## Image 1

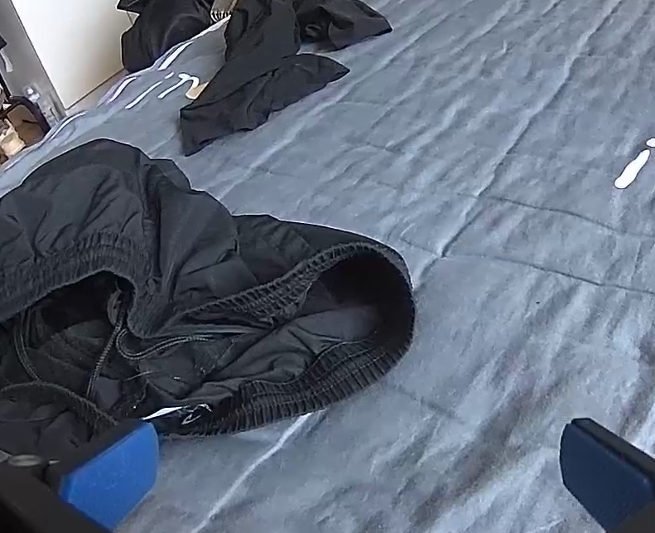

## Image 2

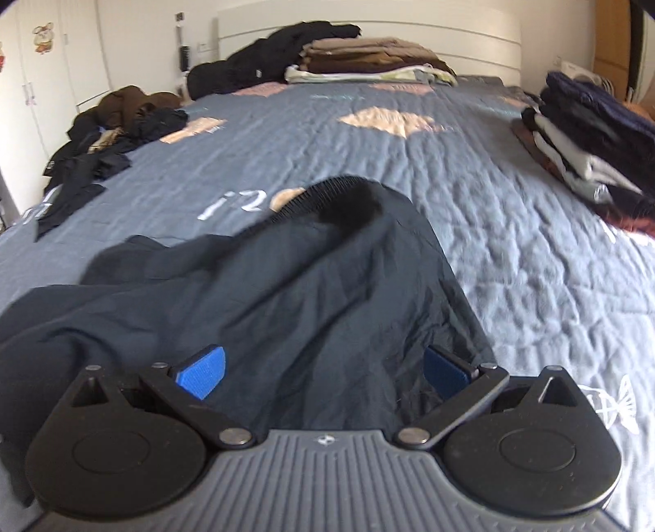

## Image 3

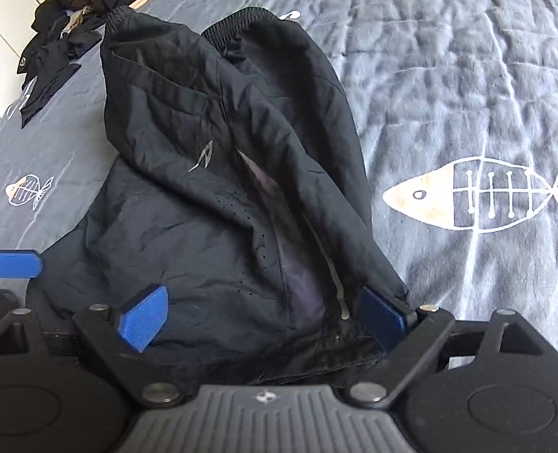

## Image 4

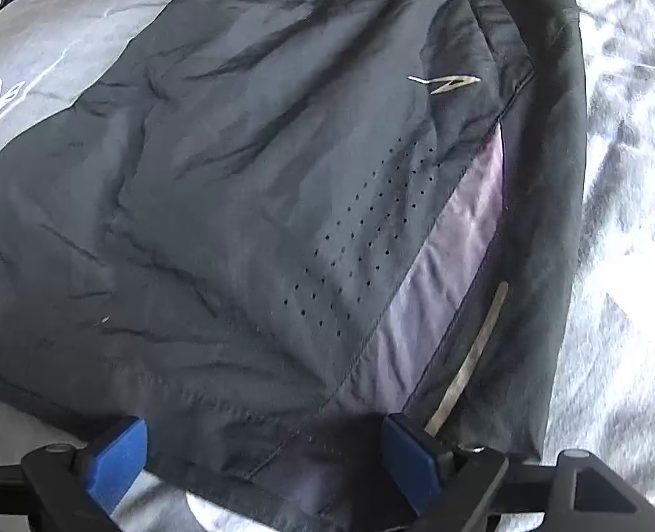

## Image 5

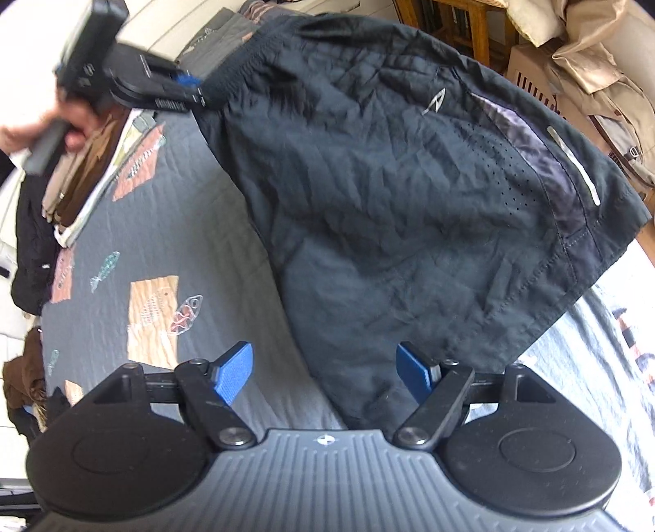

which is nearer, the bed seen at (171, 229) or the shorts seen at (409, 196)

the shorts

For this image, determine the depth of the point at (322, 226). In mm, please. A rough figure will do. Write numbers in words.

two hundred twenty-two millimetres

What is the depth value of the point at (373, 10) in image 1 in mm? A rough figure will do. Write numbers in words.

six hundred seventy millimetres

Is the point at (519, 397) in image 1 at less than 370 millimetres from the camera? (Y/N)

Y

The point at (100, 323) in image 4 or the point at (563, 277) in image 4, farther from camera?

the point at (100, 323) in image 4

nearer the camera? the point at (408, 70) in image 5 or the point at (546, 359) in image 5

the point at (408, 70) in image 5

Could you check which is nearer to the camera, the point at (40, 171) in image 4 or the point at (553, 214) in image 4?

the point at (553, 214) in image 4

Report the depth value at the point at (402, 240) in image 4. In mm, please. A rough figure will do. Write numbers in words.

one hundred sixty-two millimetres

